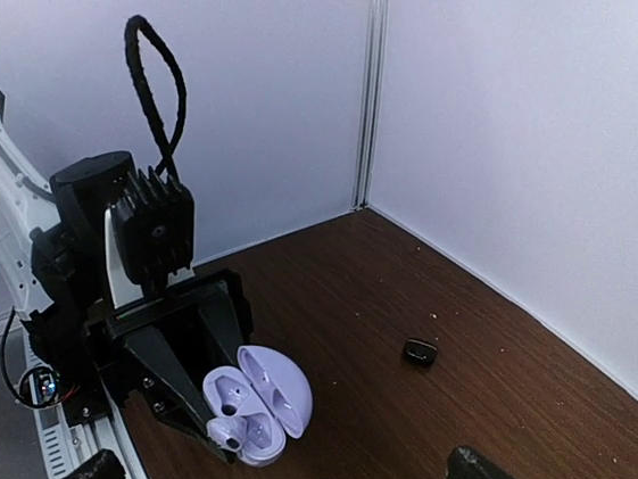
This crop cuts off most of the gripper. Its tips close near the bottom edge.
**From the wrist camera view, how far is the charging case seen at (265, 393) from the fingertips (centimeters)?**
7.2 cm

